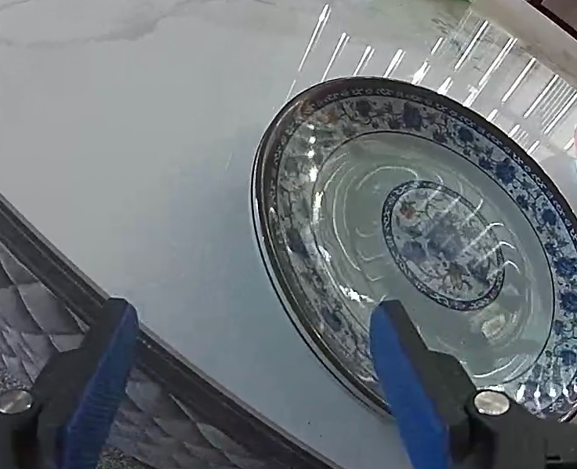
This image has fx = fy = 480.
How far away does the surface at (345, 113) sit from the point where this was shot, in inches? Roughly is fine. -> About 9 inches from the camera.
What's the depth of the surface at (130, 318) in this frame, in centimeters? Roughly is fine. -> That's 11 centimeters.
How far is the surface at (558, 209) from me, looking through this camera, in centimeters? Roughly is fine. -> Close to 25 centimeters.
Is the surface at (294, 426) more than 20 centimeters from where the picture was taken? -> Nope.
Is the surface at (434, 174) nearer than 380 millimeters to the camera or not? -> Yep.
